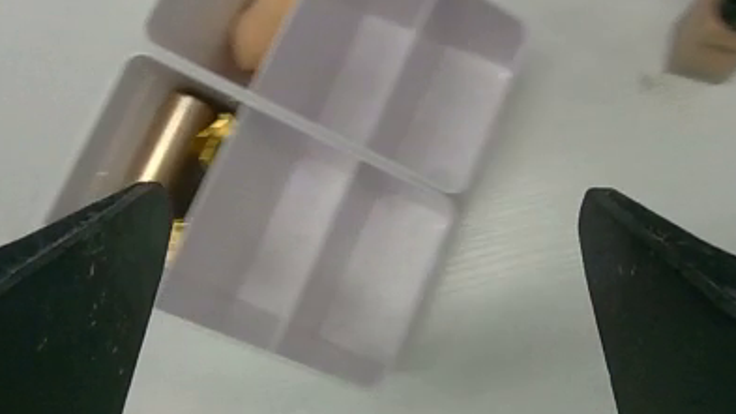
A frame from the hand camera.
Input: The square tan bottle remains still. In the picture, must the white compartment box at (x=323, y=208) travel down or up to get to it? Format: JSON
Output: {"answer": "up"}
Input: Pretend the robot grabs the square tan bottle and brings it to the white compartment box at (x=323, y=208). Does the gripper carry it left or right in the frame? Format: JSON
Output: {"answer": "left"}
Input: So if the arm pushes the gripper 30 cm forward, do the fingertips end up past the square tan bottle or not? Format: JSON
Output: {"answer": true}
